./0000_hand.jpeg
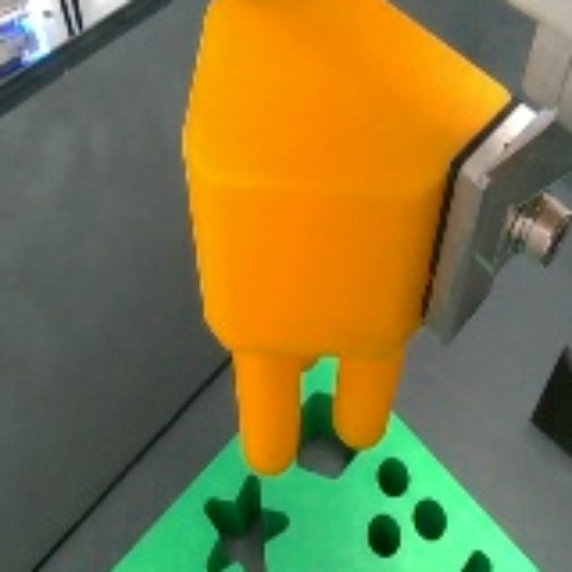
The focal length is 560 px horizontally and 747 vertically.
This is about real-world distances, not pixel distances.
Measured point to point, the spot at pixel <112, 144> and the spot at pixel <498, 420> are 34 cm apart.
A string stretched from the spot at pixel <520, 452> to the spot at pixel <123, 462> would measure 31 cm.
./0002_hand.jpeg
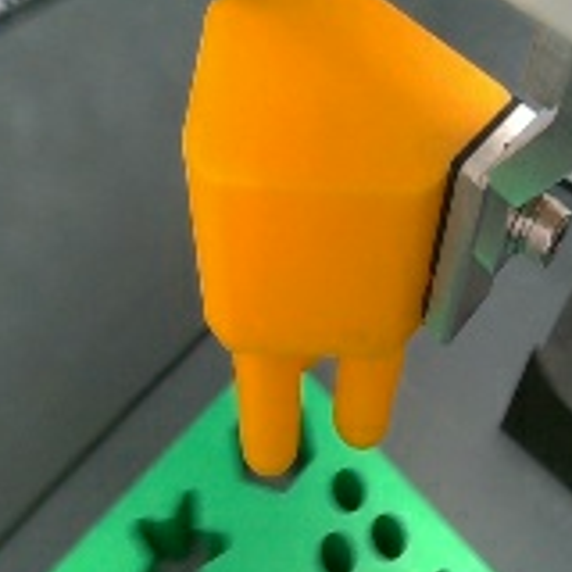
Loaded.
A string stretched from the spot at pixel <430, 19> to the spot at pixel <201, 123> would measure 56 cm.
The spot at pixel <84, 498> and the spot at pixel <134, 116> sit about 21 cm from each other.
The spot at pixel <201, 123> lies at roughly 11 cm from the camera.
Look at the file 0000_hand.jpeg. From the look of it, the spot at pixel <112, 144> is 43 cm from the camera.
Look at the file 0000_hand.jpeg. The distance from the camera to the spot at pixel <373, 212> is 11 cm.
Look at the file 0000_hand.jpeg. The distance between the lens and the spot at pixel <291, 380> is 16 cm.
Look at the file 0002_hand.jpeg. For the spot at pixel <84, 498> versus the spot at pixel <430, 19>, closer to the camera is the spot at pixel <84, 498>.
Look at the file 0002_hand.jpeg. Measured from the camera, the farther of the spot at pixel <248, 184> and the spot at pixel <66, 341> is the spot at pixel <66, 341>.
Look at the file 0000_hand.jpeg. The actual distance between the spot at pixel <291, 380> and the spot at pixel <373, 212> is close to 6 cm.
